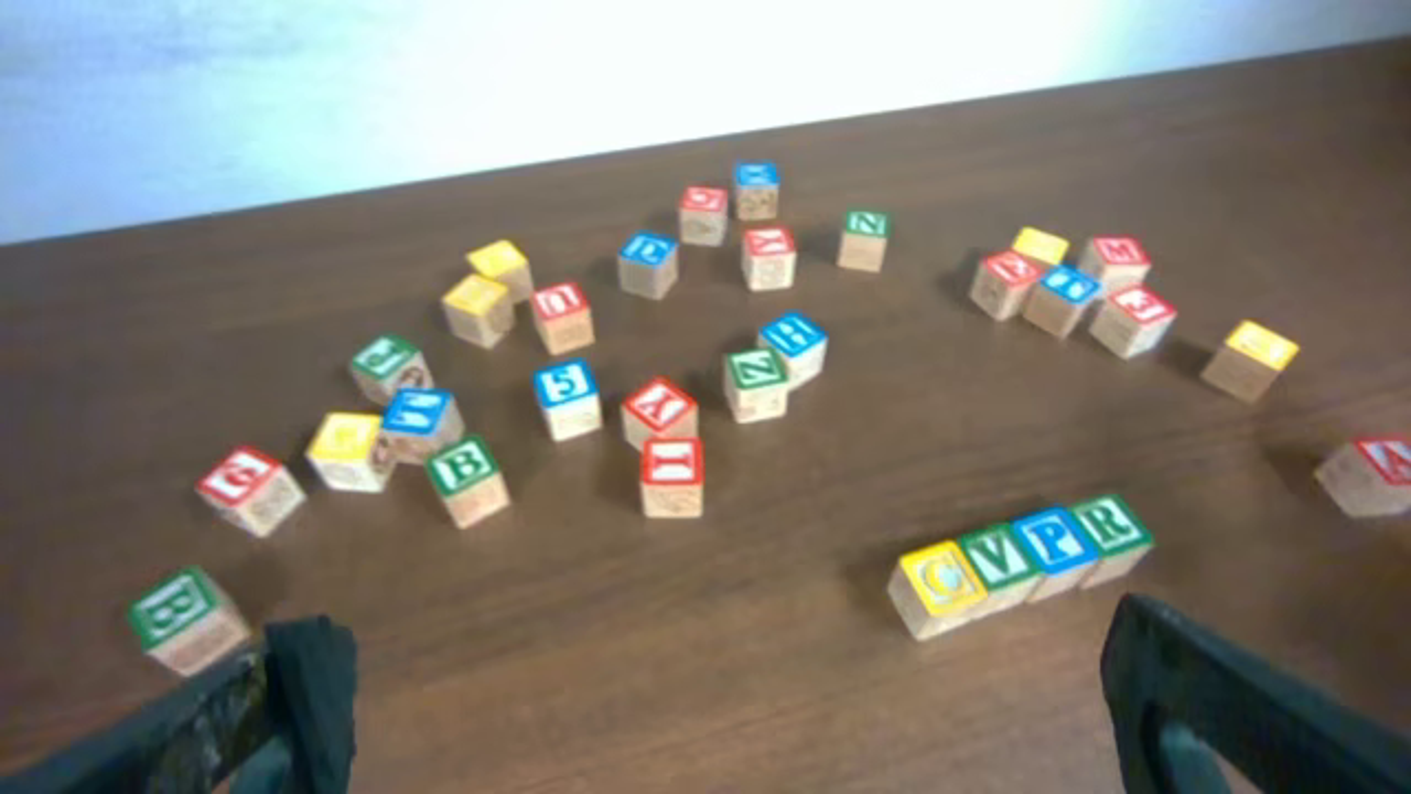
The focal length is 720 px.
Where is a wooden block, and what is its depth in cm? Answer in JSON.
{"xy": [673, 462], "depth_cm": 37.0}
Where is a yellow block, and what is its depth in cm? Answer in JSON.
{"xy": [938, 570], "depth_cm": 33.0}
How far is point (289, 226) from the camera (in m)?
0.557
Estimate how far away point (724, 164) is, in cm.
61.5
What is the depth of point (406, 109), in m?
0.554
